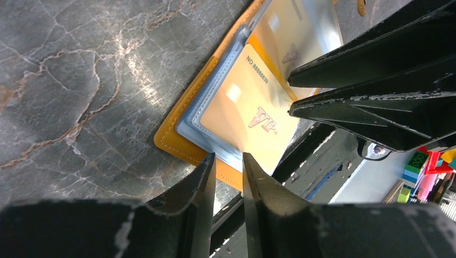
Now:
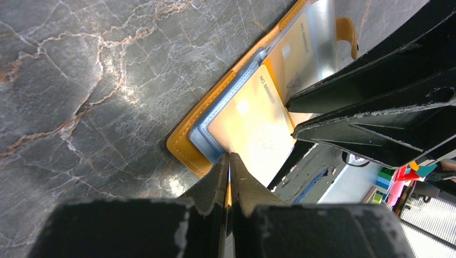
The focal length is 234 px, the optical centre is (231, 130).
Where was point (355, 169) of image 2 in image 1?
[374, 163]
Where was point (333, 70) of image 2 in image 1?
hidden
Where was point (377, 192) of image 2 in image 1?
[404, 186]
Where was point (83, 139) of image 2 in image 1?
[87, 144]
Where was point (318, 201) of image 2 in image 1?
[333, 196]
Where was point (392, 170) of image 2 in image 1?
[420, 162]
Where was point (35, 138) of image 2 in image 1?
[44, 145]
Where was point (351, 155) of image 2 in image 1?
[368, 147]
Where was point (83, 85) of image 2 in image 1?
[82, 96]
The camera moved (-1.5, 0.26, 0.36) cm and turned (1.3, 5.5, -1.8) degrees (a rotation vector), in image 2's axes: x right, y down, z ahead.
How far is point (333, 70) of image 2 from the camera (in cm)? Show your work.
Match in image 1: hidden, so can't triangulate
Depth ~ 21.2 cm
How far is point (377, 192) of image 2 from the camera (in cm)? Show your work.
Match in image 1: (404, 186)
Lens distortion: small
Without the rotation = (404, 186) rotated by (-1.3, -5.5, 1.8) degrees = (371, 193)
Disparity in x = 371 - 377 = -6 px, too small to triangulate
Depth ~ 68.2 cm
